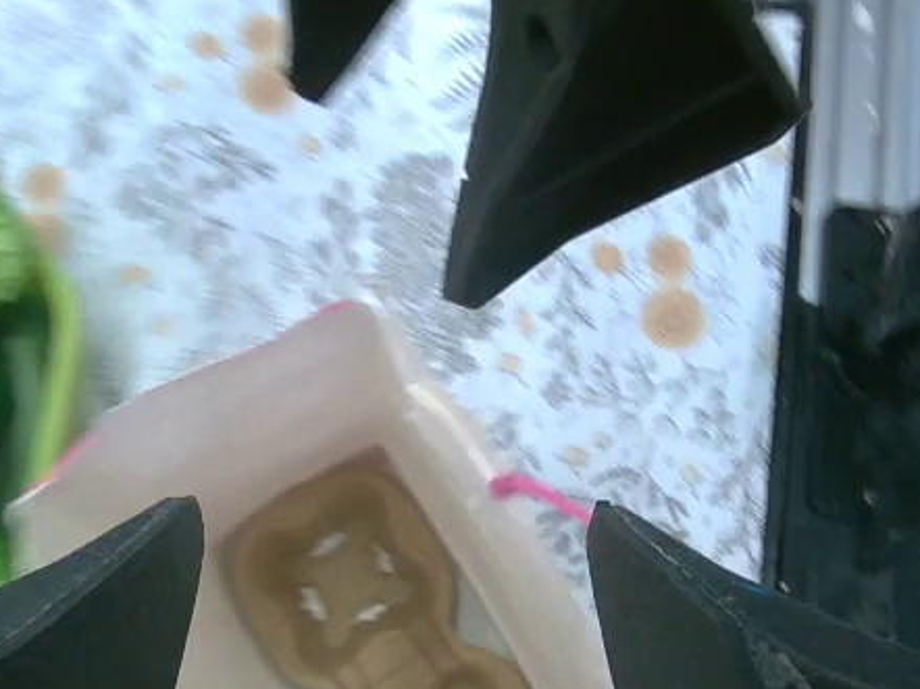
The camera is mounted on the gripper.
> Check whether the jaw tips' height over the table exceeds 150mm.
Yes.
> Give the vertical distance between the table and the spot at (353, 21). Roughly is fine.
Its height is 294mm.
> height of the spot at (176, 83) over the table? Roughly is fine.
It's 0mm up.
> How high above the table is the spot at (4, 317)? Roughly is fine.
Its height is 60mm.
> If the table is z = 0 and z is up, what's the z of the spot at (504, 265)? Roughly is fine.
Its height is 310mm.
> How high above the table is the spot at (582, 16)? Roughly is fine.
It's 380mm up.
